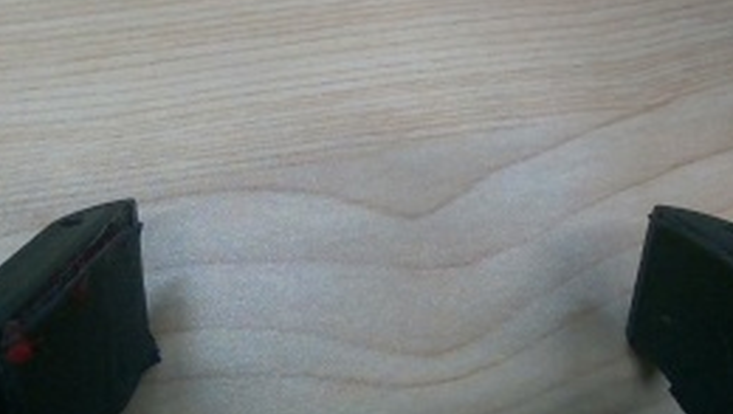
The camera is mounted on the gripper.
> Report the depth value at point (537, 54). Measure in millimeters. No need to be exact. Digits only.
130
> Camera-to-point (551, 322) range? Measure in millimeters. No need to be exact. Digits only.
103
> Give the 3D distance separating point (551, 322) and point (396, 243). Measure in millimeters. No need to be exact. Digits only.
29
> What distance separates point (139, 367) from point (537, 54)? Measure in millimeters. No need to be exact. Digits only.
98
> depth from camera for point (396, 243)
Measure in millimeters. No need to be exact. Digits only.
108
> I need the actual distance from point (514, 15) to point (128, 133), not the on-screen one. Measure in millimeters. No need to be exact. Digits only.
85
